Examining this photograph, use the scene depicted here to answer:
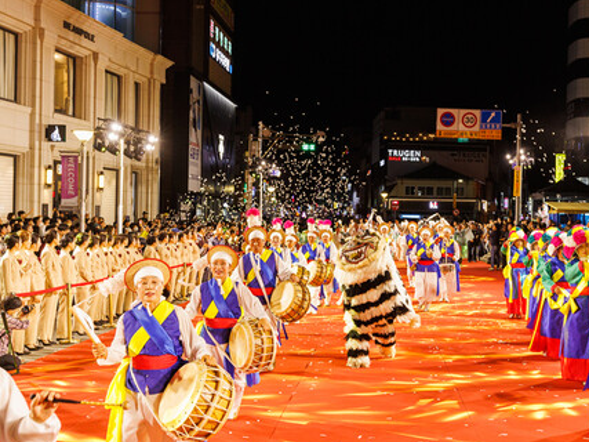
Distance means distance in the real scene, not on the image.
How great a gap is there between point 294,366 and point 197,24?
29.3 m

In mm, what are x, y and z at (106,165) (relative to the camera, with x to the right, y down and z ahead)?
(-6497, -1952, 28982)

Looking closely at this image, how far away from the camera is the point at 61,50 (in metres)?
26.3

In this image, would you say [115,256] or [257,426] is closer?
[257,426]

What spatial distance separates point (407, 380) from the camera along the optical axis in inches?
396

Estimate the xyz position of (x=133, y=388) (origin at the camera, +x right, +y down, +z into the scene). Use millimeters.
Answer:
(-1071, 1127, 5540)

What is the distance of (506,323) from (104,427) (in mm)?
9960

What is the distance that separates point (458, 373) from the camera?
10529mm

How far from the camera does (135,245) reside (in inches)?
662

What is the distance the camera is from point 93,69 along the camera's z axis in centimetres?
2809

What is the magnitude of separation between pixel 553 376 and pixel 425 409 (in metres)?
2.79

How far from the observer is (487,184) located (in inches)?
2773

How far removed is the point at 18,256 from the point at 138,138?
12434 millimetres

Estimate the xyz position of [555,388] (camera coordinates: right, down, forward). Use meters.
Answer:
(3.19, 2.05, 9.60)

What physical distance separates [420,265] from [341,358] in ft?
21.2

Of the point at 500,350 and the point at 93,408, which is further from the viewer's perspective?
the point at 500,350

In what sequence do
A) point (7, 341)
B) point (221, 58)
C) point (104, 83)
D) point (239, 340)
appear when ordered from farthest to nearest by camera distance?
point (221, 58), point (104, 83), point (7, 341), point (239, 340)

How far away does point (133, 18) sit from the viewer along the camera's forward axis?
34222 mm

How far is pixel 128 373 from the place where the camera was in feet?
18.3

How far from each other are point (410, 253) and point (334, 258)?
152 inches

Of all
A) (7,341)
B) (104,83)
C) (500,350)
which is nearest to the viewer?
(7,341)

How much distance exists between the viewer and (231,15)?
157 feet

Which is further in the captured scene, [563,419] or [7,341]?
[7,341]
